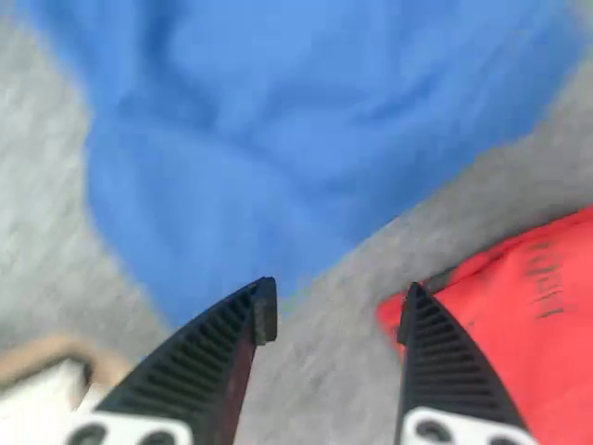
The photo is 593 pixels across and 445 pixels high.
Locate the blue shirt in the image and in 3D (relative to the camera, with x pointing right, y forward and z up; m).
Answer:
(306,121), at (0.000, 0.189, 0.046)

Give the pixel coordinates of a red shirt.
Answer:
(519, 316)

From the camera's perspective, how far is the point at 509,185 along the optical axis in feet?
0.67

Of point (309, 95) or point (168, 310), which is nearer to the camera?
point (309, 95)

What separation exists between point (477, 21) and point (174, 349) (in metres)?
0.17

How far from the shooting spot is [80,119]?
0.18 meters

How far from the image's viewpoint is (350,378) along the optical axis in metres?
0.24

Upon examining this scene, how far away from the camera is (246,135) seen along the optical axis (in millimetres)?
191

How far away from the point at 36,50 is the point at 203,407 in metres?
0.17

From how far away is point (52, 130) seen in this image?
0.613 feet

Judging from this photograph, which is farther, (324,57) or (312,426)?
(312,426)

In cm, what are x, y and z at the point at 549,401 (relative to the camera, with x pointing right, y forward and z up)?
(14.1, 24.1, -10.3)

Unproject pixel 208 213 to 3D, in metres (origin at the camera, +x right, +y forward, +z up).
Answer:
(-0.048, 0.204, 0.005)

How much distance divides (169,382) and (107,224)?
13.9 cm

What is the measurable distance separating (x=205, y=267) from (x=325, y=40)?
0.402ft

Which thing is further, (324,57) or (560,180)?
(560,180)

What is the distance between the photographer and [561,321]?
0.733ft

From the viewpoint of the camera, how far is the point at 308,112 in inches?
7.39

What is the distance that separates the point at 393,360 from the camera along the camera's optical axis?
9.51 inches
